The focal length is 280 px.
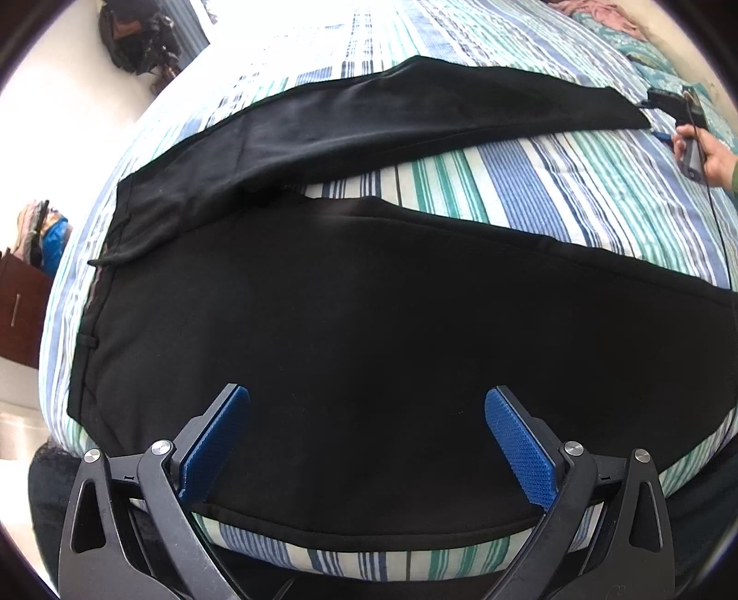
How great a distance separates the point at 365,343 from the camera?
0.492 ft

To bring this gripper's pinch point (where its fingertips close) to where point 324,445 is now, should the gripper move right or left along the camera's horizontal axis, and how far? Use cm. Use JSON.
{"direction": "left", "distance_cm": 2.1}

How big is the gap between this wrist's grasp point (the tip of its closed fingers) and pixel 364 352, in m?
0.021

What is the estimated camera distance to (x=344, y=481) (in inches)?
4.96

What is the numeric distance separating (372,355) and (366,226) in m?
0.080

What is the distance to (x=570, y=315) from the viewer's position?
0.468 feet

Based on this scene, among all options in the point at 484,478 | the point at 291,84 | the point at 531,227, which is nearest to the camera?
the point at 484,478

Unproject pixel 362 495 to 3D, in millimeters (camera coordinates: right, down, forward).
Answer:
(-2, 96, 123)

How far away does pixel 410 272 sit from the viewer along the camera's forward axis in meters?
0.161

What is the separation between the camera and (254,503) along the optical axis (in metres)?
0.123

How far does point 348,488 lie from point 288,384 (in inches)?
2.52

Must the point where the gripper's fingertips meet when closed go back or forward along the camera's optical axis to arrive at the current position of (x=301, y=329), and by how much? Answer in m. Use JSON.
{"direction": "forward", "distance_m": 0.025}

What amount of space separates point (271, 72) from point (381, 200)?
40.6 cm

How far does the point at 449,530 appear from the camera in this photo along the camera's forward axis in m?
0.111

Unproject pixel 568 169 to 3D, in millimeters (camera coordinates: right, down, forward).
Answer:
(188, -127, 194)

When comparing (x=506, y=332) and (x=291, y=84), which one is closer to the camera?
(x=506, y=332)

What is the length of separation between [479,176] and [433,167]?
3.7 centimetres

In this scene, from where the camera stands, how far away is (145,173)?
263mm

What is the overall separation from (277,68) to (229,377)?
50.6 centimetres

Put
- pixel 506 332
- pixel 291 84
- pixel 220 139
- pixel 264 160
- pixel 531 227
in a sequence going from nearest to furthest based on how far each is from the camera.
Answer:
pixel 506 332 < pixel 531 227 < pixel 264 160 < pixel 220 139 < pixel 291 84

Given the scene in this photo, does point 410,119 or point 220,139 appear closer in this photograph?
point 410,119

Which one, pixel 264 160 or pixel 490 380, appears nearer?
pixel 490 380

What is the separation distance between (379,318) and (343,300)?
0.075 ft

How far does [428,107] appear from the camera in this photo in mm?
218

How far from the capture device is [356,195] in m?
0.193

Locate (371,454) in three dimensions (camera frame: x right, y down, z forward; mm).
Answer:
(3, 75, 130)

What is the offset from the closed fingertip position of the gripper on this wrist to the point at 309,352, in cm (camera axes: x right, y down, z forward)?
(-3.0, -1.0, 2.0)
